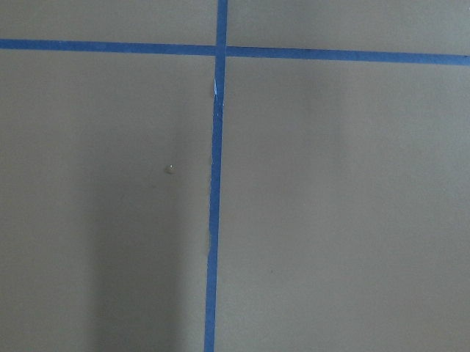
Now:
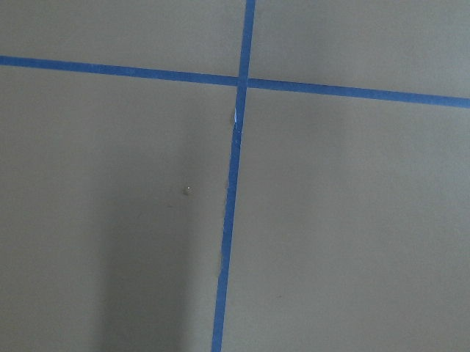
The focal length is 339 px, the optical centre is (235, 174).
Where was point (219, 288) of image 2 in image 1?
[209, 267]
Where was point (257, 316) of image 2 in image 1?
[249, 293]
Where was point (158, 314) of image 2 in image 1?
[148, 297]
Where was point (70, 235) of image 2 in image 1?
[51, 222]
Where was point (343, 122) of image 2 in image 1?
[329, 88]
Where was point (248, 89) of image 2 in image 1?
[227, 58]
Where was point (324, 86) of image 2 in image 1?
[308, 50]
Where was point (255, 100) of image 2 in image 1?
[236, 70]
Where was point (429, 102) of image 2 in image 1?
[418, 61]
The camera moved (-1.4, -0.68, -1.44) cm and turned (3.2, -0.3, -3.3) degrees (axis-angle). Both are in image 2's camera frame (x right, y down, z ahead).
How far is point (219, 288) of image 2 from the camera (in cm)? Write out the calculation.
Match in image 1: (209, 267)
Lens distortion: small
Without the rotation = (209, 267) rotated by (-3.2, 0.3, 3.3) degrees = (204, 286)
Parallax in x = 204 - 219 = -15 px
Pixels from centre = 204 - 235 = -31 px
Depth = (focal length × move right - pixels from centre × move ahead) / parallax = (339 × (-1.4) - (-31) × (-1.44)) / (-15) = (-474.6 - 44.64) / (-15) = -519.24 / (-15) = 34.6 cm
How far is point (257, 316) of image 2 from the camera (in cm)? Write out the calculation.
Match in image 1: (249, 293)
Lens distortion: small
Without the rotation = (249, 293) rotated by (-3.2, 0.3, 3.3) degrees = (244, 315)
Parallax in x = 244 - 257 = -13 px
Pixels from centre = 244 - 235 = 9 px
Depth = (focal length × move right - pixels from centre × move ahead) / parallax = (339 × (-1.4) - 9 × (-1.44)) / (-13) = (-474.6 - (-12.96)) / (-13) = -461.64 / (-13) = 35.5 cm
